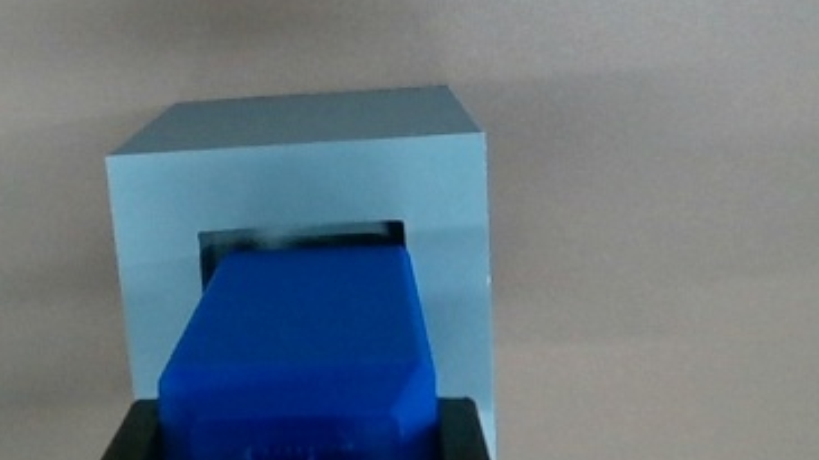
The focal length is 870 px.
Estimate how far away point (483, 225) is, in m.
0.21
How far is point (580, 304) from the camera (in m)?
0.30
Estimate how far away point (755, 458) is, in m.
0.31
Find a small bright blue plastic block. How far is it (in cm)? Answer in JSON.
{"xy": [301, 416], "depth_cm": 14.0}
